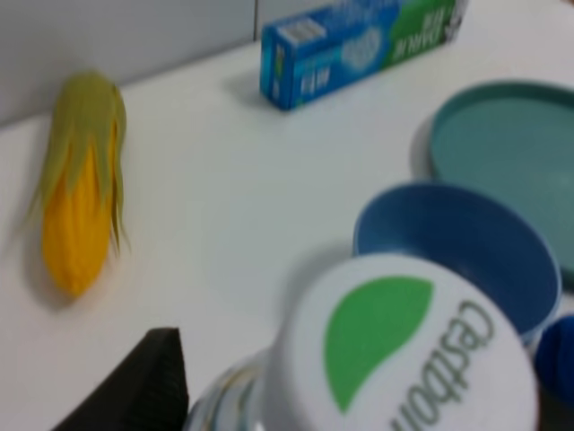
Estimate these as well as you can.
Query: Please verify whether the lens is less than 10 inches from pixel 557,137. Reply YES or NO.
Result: NO
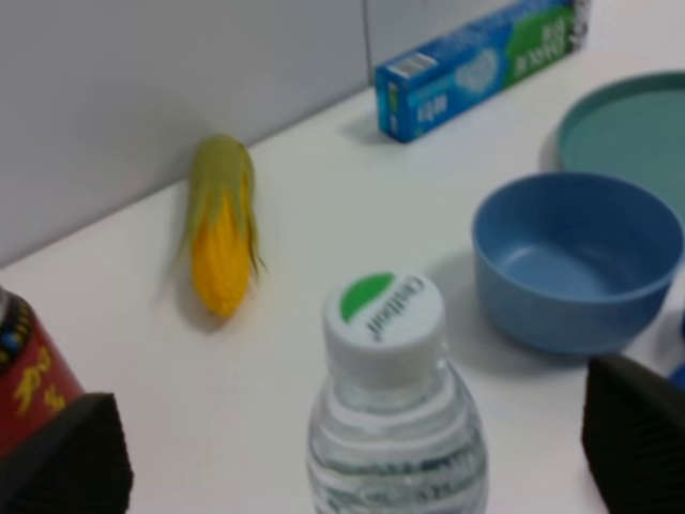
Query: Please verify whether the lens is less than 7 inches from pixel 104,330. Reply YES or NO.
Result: NO
